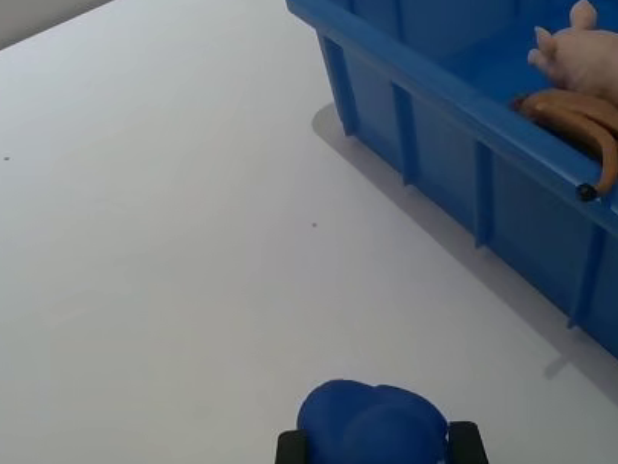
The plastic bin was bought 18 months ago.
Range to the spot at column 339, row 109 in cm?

approx. 27.4 centimeters

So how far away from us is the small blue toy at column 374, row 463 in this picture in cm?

approx. 15.0 centimeters

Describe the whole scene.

A blue plastic bin stands on a plain white surface, with a pale pink object and some brown, curved objects near its edge. At the bottom of the view, a rounded blue object sits between two black gripper fingers.

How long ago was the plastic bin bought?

The plastic bin was bought 18 months ago.

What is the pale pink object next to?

It is next to the brown, curved objects.

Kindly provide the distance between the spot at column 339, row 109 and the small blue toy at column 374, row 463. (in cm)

approx. 16.9 centimeters

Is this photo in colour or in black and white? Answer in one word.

Colour

